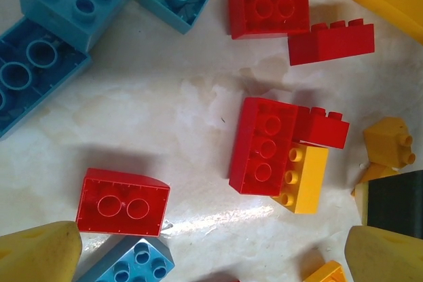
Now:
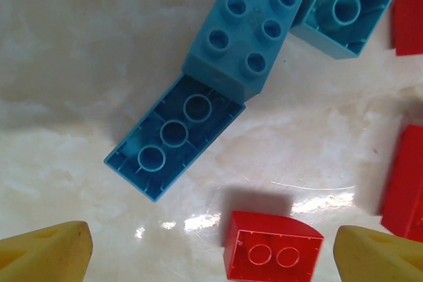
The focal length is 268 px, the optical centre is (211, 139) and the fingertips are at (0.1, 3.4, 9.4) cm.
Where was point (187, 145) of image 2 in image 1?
[32, 91]
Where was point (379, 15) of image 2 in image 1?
out of view
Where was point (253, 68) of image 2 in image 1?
[82, 10]
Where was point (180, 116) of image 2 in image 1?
[23, 60]
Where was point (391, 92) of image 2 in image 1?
[232, 71]
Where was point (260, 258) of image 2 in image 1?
[110, 210]
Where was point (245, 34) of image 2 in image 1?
out of view
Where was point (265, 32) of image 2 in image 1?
out of view
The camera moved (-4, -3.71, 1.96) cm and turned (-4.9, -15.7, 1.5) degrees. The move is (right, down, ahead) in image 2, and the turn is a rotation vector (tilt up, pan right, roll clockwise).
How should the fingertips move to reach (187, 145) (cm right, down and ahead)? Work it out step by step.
In image 1: (32, 91)
Lens distortion: small
Without the rotation = (32, 91) rotated by (4.9, 15.7, -1.5) degrees = (120, 78)
Disparity in x = 120 - 187 = -67 px
Pixels from centre = 120 - 211 = -91 px
Depth = (focal length * move right - pixels from centre * move ahead) / disparity = (268 * (-4) - (-91) * 1.96) / (-67) = (-1072 - (-178.36)) / (-67) = -893.64 / (-67) = 13.3 cm
Right of the camera = (x - centre x) * depth / focal length = (187 - 211) * 13.3 / 268 = -1.2 cm
Down from the camera = (y - centre y) * depth / focal length = (145 - 139) * 13.3 / 268 = 0.3 cm
Offset = (right, down, depth) - fingertips = (-1.2, 0.3, 13.3) - (0.1, 3.4, 9.4) = (-1.3, -3.1, 3.9) cm
Between the fingers? no
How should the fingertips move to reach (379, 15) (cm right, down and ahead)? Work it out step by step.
In image 1: out of view, so can't triangulate
Estimated depth ~ 11.9 cm
Right of the camera ~ 7.6 cm
Down from the camera ~ -5.6 cm
Offset = (right, down, depth) - fingertips = (7.6, -5.6, 11.9) - (0.1, 3.4, 9.4) = (7.5, -9.0, 2.5) cm
Between the fingers? no
